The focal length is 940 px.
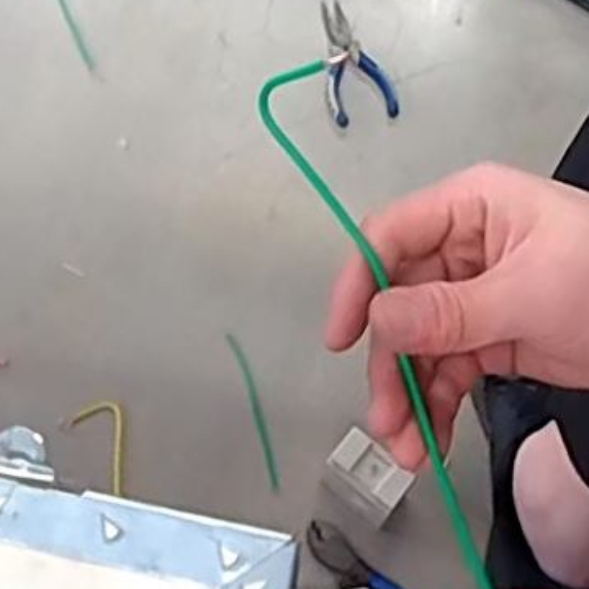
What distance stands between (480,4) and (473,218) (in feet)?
2.38

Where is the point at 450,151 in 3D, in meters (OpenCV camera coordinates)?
(0.153, -0.141, 0.922)

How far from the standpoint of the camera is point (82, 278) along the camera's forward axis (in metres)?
0.86

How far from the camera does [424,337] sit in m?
0.33

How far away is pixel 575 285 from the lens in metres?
0.32

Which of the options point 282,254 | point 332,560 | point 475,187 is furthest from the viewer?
point 282,254

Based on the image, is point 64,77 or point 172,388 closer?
point 172,388

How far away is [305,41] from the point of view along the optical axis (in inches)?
38.45

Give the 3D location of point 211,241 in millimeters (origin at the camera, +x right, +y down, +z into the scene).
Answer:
(-77, -50, 873)

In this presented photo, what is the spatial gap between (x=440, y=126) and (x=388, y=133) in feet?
0.18

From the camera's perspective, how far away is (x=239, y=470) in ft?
2.65

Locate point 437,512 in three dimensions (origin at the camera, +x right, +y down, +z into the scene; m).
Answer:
(0.116, 0.175, 0.800)

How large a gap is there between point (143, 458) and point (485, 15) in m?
0.58

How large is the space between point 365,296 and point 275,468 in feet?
1.65

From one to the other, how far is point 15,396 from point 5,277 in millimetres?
114

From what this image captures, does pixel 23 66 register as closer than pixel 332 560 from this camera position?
No

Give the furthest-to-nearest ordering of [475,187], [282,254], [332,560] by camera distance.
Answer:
[282,254], [332,560], [475,187]

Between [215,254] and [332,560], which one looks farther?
[215,254]

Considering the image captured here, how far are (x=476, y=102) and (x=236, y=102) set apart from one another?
0.25 m

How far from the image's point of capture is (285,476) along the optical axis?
80.8 cm

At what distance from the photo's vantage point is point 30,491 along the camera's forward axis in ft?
1.07

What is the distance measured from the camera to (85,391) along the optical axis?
82.1cm

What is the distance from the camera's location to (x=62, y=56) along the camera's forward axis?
0.95m
